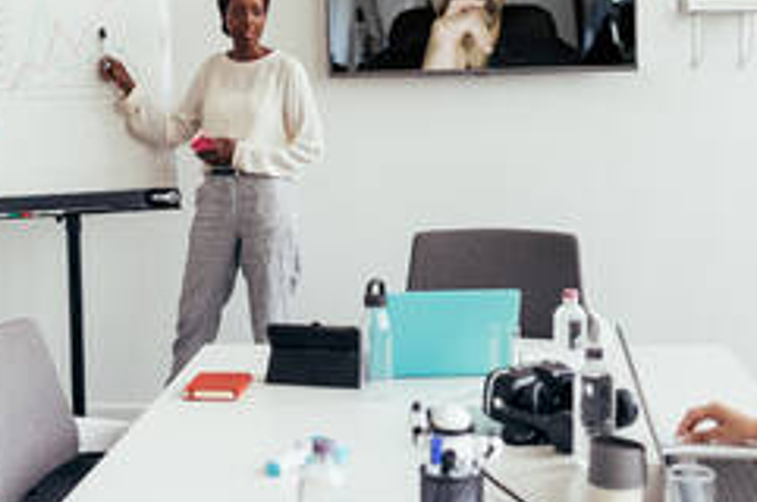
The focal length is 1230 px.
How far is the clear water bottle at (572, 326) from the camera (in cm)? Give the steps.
Edge pixels: (569, 287), (569, 363)
True size ≈ 17.9 cm
Size in the image = 363 − 287 = 76 px
Distance from the camera = focal length × true size ÷ size in the image = 1230 × 17.9 ÷ 76 = 289.7 cm
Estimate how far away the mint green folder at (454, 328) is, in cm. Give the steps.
Edge pixels: (391, 335), (520, 331)
True size ≈ 28.2 cm
Size in the image = √((520 − 391)² + (335 − 331)²) = 129 px
Distance from the camera = focal length × true size ÷ size in the image = 1230 × 28.2 ÷ 129 = 268.9 cm
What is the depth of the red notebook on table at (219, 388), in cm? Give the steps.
Edge pixels: (185, 386), (250, 386)
True size ≈ 13.8 cm
Size in the image = 250 − 185 = 65 px
Distance from the camera = focal length × true size ÷ size in the image = 1230 × 13.8 ÷ 65 = 261.1 cm
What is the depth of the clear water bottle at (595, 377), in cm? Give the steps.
Edge pixels: (587, 315), (586, 459)
True size ≈ 25.3 cm
Size in the image = √((587 − 586)² + (459 − 315)²) = 144 px
Distance from the camera = focal length × true size ÷ size in the image = 1230 × 25.3 ÷ 144 = 216.1 cm
